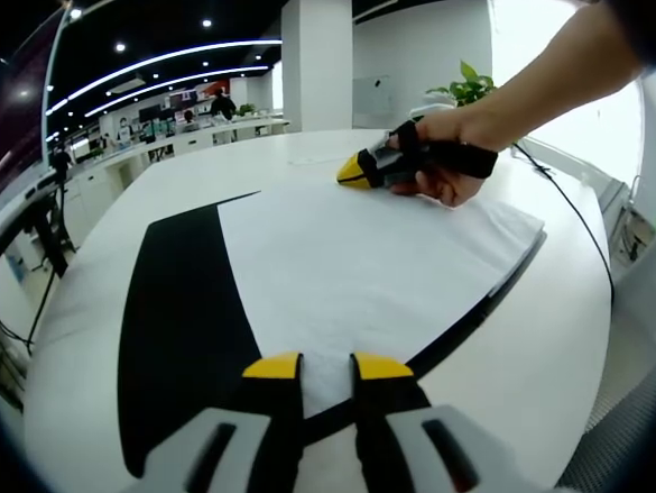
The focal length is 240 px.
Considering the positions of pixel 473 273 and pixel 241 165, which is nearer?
pixel 473 273

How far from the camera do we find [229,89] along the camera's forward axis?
526.7 cm

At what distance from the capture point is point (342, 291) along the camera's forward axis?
0.164m

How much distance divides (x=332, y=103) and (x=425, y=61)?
1387 mm

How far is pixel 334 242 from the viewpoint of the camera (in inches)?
8.52

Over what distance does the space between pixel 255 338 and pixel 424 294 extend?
0.387 ft

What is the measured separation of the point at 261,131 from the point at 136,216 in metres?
4.819

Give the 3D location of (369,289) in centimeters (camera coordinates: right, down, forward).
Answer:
(2.9, 3.0, 16.4)

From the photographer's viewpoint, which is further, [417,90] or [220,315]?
[417,90]

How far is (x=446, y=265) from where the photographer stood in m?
0.178

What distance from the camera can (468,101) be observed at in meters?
0.657

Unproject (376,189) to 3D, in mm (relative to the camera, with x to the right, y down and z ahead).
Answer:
(67, -79, 315)

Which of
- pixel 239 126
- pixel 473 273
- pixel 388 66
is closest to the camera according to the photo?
pixel 473 273

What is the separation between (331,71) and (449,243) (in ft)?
9.986

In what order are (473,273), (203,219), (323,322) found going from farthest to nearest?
(203,219) > (473,273) > (323,322)

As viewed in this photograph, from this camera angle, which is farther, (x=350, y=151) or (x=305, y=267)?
(x=350, y=151)

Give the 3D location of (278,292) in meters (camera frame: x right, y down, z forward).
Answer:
(-0.036, 0.033, 0.166)

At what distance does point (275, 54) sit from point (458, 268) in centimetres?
717.0

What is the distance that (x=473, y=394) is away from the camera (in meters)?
0.095

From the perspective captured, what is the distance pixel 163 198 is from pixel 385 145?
395 mm

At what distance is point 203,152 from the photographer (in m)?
0.755

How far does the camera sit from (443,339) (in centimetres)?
12.9

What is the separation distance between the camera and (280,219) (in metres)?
0.258
